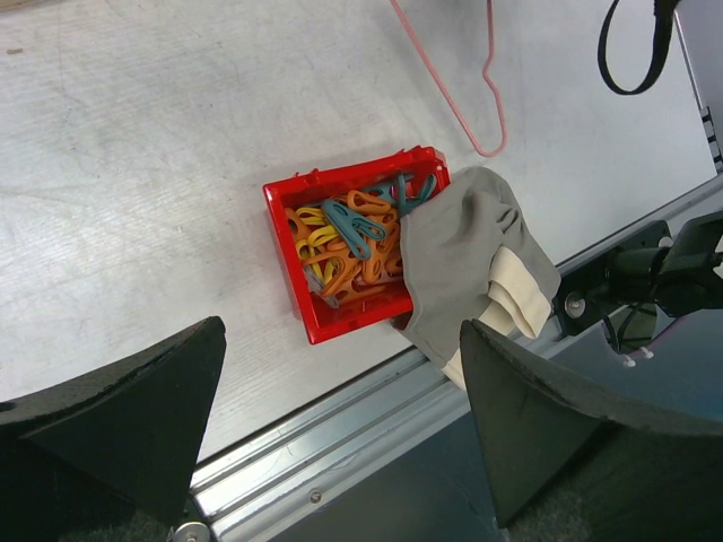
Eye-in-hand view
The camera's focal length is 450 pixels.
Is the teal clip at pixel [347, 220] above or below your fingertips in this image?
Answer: above
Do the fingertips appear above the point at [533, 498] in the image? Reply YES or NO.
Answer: YES
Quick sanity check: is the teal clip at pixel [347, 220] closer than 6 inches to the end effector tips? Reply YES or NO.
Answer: NO
